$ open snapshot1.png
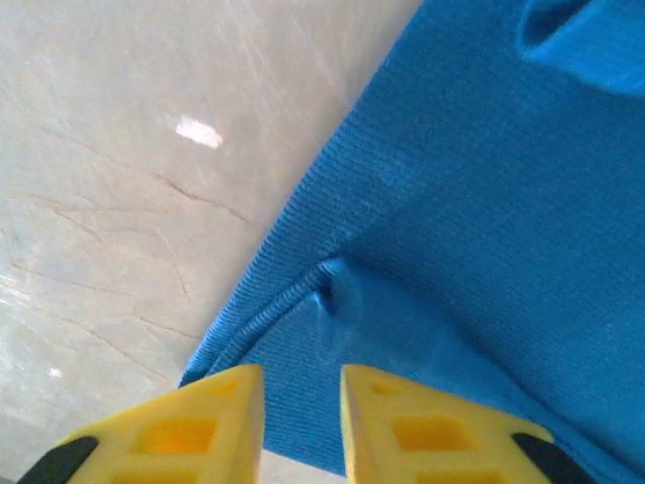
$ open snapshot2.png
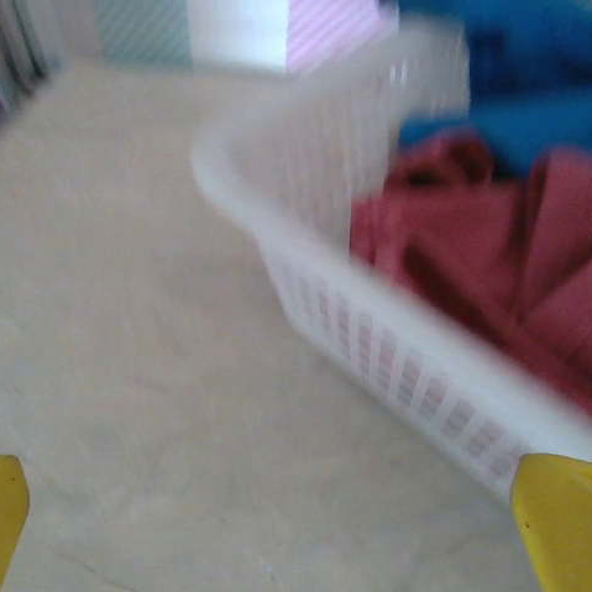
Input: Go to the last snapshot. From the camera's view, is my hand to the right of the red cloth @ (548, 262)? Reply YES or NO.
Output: NO
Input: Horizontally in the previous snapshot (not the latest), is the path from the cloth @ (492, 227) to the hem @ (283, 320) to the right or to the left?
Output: left
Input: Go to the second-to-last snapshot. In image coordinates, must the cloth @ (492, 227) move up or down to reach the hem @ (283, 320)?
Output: down
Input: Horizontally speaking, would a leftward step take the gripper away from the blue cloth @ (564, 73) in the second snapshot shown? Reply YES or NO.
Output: YES
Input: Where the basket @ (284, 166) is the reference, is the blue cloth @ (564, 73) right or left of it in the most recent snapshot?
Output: right
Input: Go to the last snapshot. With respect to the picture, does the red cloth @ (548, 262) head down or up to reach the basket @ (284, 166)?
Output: up
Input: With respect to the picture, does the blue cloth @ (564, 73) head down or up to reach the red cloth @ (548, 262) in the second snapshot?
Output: down
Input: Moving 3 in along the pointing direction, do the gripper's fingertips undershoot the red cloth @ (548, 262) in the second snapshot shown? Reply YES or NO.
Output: YES
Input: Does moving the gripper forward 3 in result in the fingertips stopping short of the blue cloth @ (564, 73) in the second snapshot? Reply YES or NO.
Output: YES
